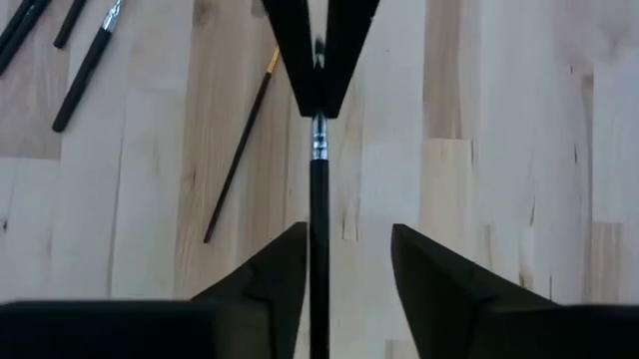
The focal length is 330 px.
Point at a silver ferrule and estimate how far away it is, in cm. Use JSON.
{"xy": [320, 123], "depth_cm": 10.7}
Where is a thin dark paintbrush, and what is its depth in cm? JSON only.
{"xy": [234, 163], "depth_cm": 23.5}
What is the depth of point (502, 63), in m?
0.246
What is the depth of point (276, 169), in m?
0.237
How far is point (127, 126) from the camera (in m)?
0.236
